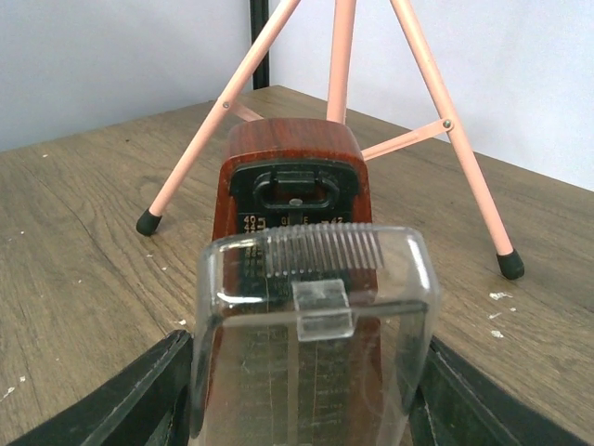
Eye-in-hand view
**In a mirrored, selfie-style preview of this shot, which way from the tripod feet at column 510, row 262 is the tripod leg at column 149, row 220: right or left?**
Right.

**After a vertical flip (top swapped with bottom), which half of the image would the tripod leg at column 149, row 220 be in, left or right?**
Left.

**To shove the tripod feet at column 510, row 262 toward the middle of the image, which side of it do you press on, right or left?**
Right.

